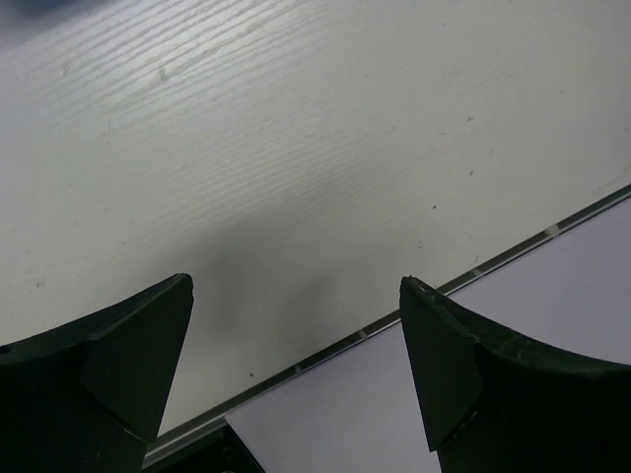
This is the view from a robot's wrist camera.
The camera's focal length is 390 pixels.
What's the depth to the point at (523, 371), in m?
0.063
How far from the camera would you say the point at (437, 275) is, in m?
0.277
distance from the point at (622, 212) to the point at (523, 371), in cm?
30.4
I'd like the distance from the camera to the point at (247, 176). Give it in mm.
231
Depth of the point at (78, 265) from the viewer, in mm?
227
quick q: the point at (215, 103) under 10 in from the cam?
yep
